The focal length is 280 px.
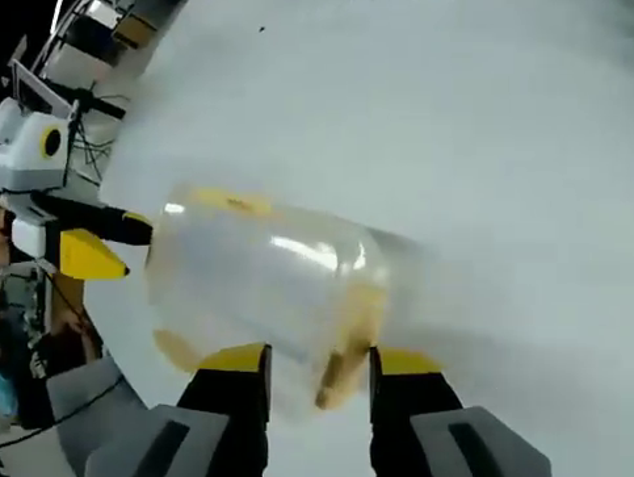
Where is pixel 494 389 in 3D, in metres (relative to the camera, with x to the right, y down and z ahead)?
(0.113, 0.098, 0.132)

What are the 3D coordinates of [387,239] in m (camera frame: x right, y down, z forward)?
(0.048, 0.001, 0.185)

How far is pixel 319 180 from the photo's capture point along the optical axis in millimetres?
218

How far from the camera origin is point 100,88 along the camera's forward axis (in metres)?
3.487

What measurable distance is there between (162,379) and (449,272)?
364 mm

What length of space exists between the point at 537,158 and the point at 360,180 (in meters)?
0.132

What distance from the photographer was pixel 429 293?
6.51 inches

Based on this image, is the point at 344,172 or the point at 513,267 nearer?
the point at 513,267

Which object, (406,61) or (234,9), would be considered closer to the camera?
(406,61)

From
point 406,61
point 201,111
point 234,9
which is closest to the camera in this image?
point 406,61

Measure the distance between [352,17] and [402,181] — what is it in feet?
0.665

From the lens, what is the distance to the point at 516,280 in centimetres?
13.8

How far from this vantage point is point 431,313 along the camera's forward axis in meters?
0.163

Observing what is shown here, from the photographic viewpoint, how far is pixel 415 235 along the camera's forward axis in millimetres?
175

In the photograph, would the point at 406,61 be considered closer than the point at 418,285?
No

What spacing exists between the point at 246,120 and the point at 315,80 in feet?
0.290

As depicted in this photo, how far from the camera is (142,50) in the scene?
3094mm

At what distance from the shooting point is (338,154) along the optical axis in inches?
8.38

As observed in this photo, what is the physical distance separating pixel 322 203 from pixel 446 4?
0.236 meters

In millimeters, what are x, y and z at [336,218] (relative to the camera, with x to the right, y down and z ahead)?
(15, -15, 205)

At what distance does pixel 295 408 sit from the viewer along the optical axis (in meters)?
0.197

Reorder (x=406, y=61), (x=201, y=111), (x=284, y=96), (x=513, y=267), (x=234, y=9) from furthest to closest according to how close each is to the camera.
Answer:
(x=234, y=9) > (x=201, y=111) > (x=284, y=96) > (x=406, y=61) > (x=513, y=267)

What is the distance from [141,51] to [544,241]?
522.0cm
